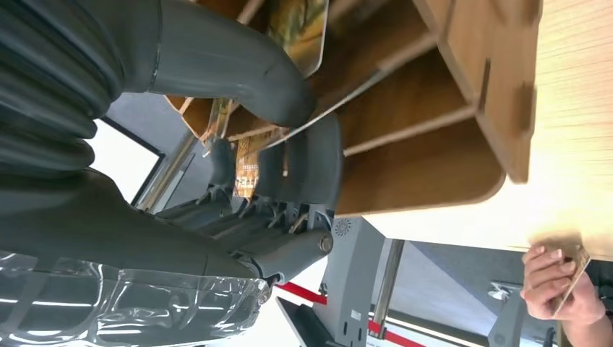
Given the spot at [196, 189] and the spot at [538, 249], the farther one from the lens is the spot at [196, 189].
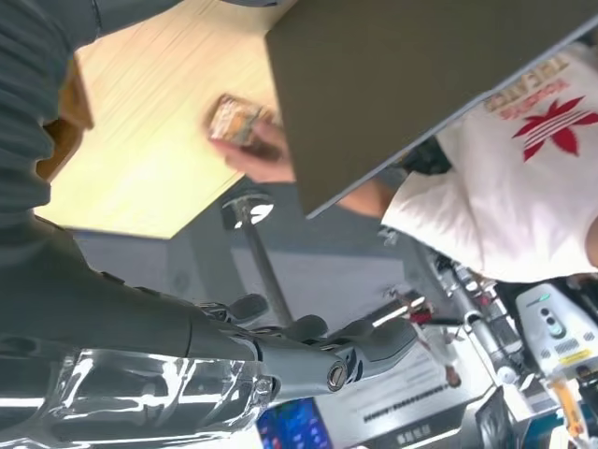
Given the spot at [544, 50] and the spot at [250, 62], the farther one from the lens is the spot at [250, 62].
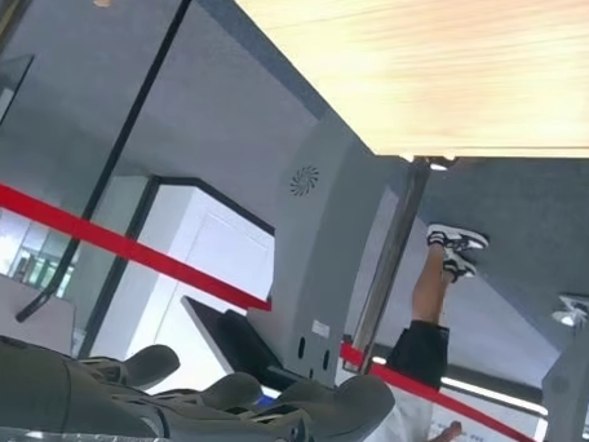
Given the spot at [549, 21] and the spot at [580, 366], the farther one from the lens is the spot at [580, 366].
